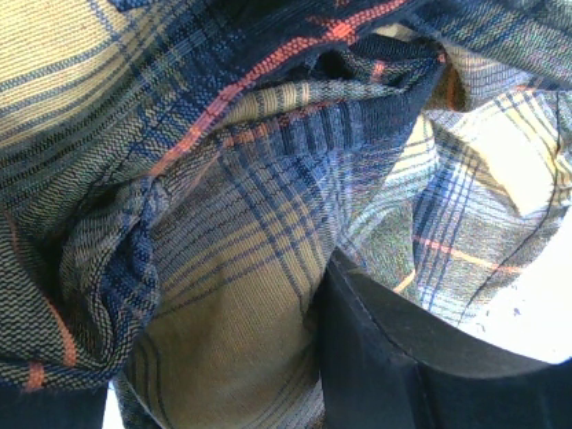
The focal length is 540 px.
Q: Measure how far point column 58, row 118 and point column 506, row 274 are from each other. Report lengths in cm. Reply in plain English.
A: It's about 16.4 cm.
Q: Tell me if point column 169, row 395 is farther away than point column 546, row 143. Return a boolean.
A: false
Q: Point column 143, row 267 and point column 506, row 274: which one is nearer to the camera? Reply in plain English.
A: Point column 143, row 267, I think.
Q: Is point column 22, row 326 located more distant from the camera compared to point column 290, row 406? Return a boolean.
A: false
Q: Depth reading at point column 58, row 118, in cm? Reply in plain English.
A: 7.7 cm.
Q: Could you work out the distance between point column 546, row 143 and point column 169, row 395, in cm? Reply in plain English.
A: Estimated: 13.1 cm.
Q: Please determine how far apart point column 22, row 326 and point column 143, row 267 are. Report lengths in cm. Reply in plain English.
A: They're about 2.9 cm apart.
